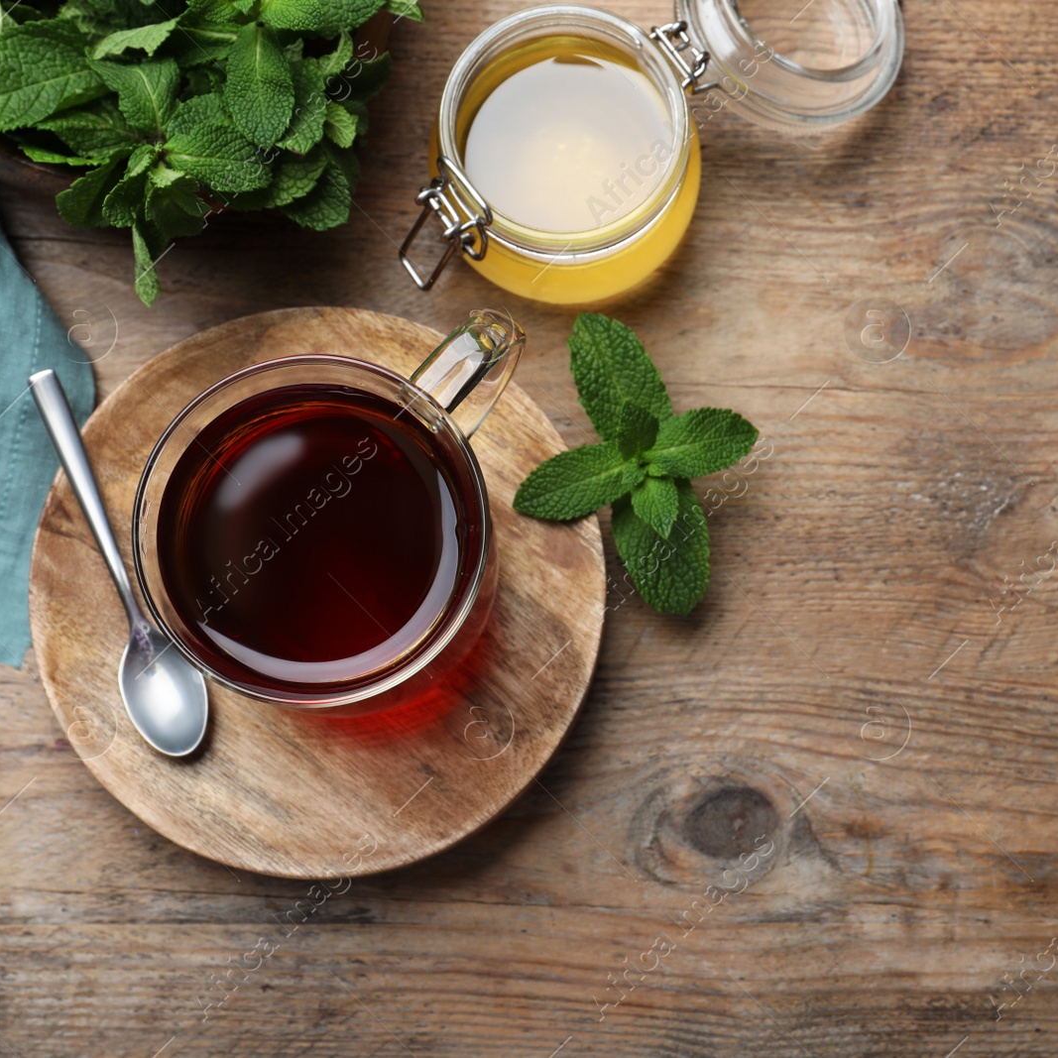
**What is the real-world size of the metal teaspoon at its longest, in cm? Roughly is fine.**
12 cm

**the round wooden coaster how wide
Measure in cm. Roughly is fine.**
17 cm

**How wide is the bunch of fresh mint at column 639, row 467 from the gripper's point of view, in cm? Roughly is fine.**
8 cm

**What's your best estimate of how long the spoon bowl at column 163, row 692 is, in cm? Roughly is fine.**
4 cm

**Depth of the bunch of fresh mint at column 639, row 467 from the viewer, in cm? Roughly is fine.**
46 cm

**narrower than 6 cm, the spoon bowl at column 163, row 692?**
Yep

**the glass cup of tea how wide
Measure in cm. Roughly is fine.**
11 cm

